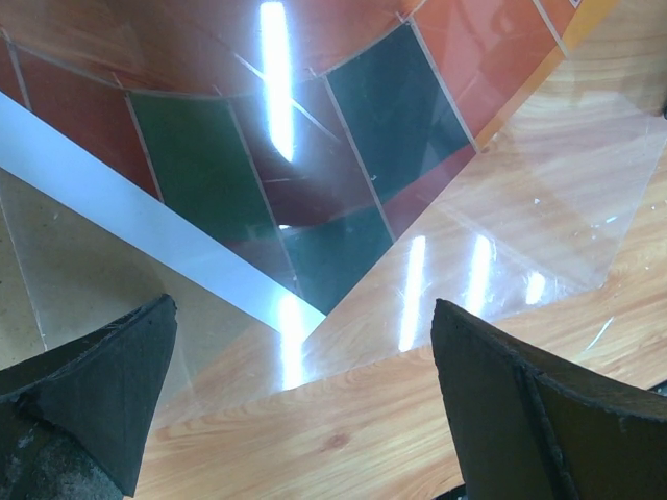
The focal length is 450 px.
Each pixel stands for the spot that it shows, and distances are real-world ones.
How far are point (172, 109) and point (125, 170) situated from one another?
2.2 cm

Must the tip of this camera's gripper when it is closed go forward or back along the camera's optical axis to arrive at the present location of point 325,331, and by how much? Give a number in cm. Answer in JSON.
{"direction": "forward", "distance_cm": 5.1}

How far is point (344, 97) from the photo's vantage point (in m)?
0.146

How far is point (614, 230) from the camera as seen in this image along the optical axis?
0.272 m

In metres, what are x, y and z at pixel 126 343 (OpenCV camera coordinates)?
(-0.050, 0.022, 0.104)

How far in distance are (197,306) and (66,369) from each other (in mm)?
77

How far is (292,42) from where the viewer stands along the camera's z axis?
0.130 meters

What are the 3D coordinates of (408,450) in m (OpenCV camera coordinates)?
(0.047, 0.127, 0.286)

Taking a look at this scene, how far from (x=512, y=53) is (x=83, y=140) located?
0.488 feet

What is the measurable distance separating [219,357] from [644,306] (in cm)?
31.9

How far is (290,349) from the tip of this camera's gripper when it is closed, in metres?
0.052

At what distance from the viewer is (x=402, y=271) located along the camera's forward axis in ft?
0.669

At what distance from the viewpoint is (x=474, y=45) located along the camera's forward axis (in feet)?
0.526

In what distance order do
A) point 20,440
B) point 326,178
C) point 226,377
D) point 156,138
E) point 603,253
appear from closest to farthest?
point 20,440, point 156,138, point 326,178, point 226,377, point 603,253

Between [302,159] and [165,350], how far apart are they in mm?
75

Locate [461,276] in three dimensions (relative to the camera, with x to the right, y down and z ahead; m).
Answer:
(0.062, 0.013, 0.226)

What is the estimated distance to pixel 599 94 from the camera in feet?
0.685

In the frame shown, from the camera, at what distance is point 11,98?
105 mm

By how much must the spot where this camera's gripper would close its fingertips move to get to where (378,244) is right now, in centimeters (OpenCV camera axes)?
(2.9, -2.1, 3.5)

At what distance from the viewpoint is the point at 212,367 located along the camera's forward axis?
177 millimetres

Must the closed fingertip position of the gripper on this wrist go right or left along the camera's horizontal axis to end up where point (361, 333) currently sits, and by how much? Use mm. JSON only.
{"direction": "right", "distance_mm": 23}

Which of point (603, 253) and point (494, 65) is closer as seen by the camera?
point (494, 65)

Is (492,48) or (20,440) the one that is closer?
(20,440)

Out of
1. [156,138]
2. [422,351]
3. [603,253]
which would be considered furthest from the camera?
[603,253]

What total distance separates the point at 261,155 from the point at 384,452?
20.8cm

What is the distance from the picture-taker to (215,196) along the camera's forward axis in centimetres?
14.2

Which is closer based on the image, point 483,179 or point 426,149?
point 426,149
